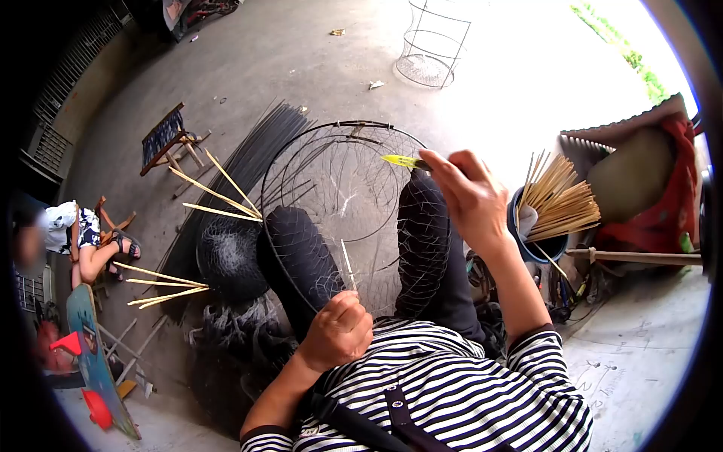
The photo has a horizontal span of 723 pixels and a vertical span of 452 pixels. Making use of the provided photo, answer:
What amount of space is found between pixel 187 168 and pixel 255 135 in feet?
1.485

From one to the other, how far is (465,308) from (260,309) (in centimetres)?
67.4

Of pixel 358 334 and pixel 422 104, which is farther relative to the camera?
pixel 422 104

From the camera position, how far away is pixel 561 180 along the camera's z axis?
51.8cm

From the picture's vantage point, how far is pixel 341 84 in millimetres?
1026

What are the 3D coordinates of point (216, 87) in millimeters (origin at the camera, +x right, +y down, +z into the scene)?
(-958, -899, 1089)

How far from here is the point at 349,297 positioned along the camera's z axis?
12.15 inches

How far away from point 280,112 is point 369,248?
76.6cm

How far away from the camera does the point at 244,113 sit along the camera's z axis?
3.285ft

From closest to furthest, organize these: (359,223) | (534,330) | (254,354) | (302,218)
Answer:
(534,330), (302,218), (254,354), (359,223)

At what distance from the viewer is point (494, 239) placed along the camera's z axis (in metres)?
0.237

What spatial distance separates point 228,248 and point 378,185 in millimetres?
547

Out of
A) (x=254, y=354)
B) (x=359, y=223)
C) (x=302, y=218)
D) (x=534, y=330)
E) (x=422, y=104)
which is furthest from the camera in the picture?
(x=422, y=104)

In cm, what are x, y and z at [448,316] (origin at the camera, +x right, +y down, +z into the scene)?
(16.2, 17.4, 40.1)

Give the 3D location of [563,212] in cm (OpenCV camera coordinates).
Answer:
(66.7, -4.3, 55.8)

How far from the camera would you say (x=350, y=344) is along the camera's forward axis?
26.8 centimetres

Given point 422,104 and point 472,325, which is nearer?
point 472,325

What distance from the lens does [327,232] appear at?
32.03 inches

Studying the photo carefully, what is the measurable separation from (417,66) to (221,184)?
1141 millimetres

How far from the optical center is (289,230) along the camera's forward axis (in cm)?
37.9

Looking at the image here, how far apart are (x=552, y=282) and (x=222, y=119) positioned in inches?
71.09

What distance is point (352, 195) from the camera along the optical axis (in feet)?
2.504
